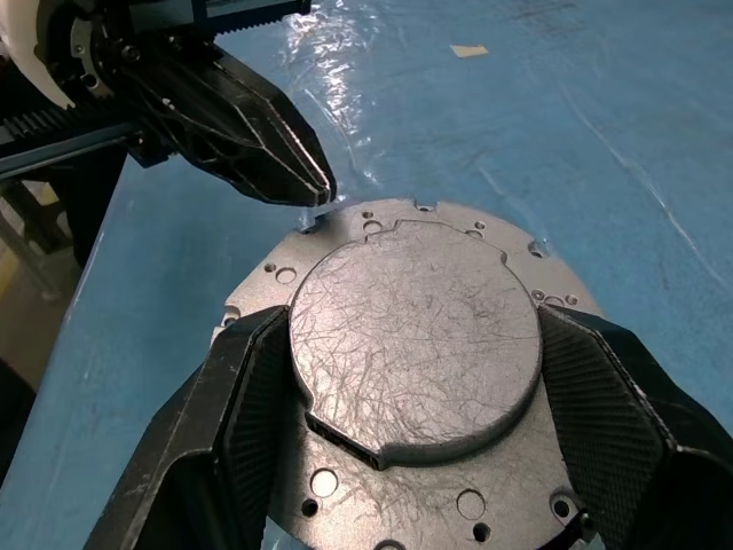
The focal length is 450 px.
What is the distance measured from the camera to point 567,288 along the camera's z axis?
0.107 metres

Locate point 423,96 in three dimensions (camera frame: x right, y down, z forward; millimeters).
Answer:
(49, -139, 355)

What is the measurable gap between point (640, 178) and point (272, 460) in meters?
0.262

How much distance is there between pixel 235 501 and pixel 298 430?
0.079ft

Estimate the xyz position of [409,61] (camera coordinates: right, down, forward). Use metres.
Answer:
(0.043, -0.189, 0.402)

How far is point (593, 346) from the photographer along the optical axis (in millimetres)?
77

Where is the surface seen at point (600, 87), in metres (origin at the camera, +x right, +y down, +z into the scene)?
(0.174, -0.136, 0.328)

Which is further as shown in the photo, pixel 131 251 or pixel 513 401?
pixel 131 251

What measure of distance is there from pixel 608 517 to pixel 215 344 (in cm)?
6.9

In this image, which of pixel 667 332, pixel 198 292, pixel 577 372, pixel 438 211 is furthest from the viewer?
pixel 198 292

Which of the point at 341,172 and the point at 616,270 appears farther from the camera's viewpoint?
the point at 341,172

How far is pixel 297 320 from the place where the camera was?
0.317ft

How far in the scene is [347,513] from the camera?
7.6cm

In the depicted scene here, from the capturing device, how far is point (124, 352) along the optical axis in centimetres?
22.2

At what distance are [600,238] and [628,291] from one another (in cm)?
3.5

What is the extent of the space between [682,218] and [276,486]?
0.243m

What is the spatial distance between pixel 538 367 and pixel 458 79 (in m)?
0.333

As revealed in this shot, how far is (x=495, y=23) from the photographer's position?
43.4 cm

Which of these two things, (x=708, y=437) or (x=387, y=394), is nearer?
(x=708, y=437)

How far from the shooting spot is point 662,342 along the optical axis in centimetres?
18.7

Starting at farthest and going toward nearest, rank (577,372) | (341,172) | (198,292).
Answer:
(341,172), (198,292), (577,372)

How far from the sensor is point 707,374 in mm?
176

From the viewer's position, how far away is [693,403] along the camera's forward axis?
66 millimetres
